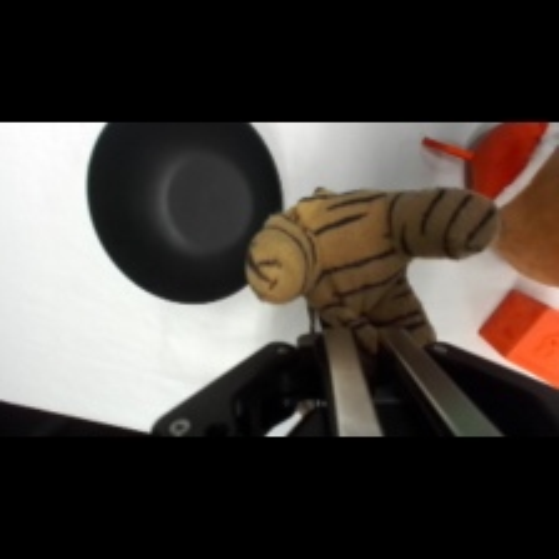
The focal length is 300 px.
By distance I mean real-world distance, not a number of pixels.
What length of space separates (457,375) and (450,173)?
23.5 centimetres

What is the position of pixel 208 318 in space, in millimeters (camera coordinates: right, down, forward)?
(-83, 40, 347)

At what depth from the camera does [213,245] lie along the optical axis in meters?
0.32

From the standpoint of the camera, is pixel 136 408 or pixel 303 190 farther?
pixel 136 408

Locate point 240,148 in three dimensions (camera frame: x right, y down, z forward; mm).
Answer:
(-36, -123, 275)

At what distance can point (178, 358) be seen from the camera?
1.205 ft

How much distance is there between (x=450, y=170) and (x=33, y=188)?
43.6cm

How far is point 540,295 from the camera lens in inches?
11.22

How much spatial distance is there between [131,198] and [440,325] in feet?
1.09

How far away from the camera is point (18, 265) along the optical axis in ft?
1.21

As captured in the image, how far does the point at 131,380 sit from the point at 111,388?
0.111 ft

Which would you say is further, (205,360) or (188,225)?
(205,360)

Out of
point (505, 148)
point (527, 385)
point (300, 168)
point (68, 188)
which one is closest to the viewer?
point (527, 385)

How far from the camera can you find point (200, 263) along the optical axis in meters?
0.32

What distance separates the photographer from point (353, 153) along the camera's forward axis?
0.920ft

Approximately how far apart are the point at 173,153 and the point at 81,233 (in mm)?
150

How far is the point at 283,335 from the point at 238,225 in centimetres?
13.0

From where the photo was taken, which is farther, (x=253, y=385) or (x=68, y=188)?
(x=68, y=188)

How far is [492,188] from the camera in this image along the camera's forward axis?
0.760 feet

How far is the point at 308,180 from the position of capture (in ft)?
0.96

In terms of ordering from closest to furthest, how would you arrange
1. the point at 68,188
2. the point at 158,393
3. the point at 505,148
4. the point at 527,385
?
the point at 527,385 → the point at 505,148 → the point at 68,188 → the point at 158,393

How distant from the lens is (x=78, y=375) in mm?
398

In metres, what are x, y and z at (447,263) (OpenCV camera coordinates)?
(0.162, -0.019, 0.291)
